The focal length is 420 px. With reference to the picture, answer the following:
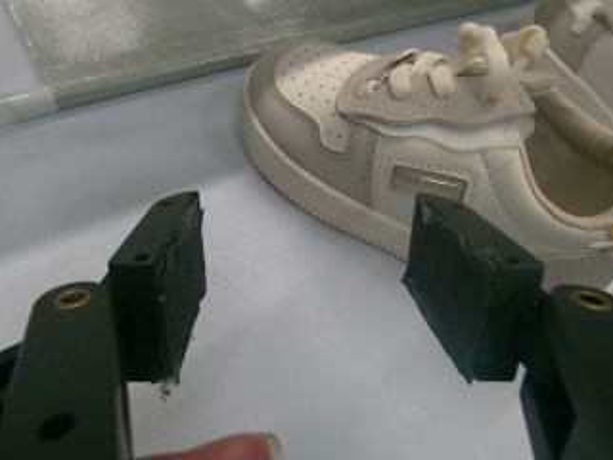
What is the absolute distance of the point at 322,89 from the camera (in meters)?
0.154

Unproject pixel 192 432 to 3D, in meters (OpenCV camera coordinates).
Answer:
(-0.034, 0.060, 0.122)

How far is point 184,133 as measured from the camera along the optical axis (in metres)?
0.184

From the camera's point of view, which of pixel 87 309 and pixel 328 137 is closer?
pixel 87 309

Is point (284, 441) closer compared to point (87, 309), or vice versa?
point (87, 309)

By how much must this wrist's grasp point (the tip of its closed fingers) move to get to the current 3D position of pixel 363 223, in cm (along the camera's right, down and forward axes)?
(2.3, 0.2, 4.9)

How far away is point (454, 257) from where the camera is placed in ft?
0.288

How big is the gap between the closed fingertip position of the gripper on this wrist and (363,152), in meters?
0.045

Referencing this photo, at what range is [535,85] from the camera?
0.139 metres

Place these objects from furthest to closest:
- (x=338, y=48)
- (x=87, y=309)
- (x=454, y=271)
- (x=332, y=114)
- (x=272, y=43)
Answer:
1. (x=272, y=43)
2. (x=338, y=48)
3. (x=332, y=114)
4. (x=454, y=271)
5. (x=87, y=309)

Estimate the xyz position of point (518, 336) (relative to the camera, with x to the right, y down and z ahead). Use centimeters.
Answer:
(4.0, 2.0, 8.0)

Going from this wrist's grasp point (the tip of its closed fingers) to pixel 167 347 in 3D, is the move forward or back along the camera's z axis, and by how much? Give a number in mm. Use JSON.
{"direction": "back", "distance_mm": 30}

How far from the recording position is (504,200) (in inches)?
5.09

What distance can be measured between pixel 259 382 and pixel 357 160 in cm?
8.1

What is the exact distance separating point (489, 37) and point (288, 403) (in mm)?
132

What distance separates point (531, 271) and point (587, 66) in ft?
0.796

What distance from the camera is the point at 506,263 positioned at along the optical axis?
2.97 inches

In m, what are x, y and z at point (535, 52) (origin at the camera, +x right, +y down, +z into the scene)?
(0.075, -0.058, 0.141)

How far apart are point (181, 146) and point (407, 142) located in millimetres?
98

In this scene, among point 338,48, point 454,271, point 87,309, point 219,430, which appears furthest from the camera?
point 338,48

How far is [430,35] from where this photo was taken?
10.93 inches

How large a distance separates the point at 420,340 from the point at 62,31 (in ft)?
0.720

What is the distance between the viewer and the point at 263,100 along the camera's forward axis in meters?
0.163

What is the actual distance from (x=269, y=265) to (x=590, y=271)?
0.102 m

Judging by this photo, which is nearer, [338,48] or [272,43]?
[338,48]

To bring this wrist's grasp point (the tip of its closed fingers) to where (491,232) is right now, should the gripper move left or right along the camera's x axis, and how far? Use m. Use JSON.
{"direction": "right", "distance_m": 0.039}

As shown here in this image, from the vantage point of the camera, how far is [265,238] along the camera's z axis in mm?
164
